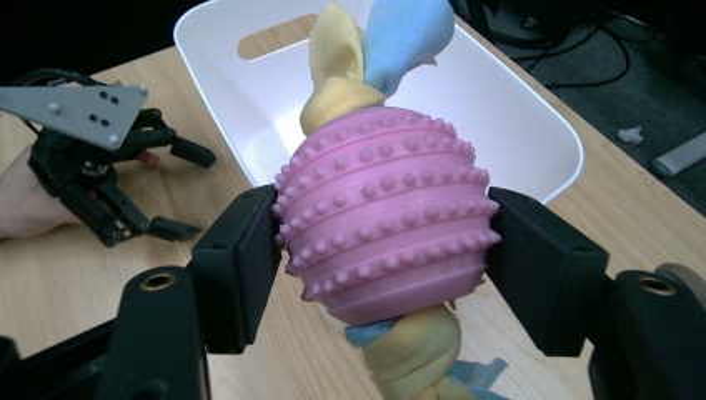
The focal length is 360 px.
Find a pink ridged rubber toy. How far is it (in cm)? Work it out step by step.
Location: (383, 207)
Edge pixels: (356, 112), (413, 311)
Apparent size = √((413 - 356)² + (311 - 112)²) = 207 px
Real size ≈ 4.3 cm
Depth = focal length × real size / apparent size = 360 × 4.3 / 207 = 7.5 cm
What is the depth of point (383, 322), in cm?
7.4
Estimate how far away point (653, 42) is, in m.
1.539
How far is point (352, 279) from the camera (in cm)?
6.9
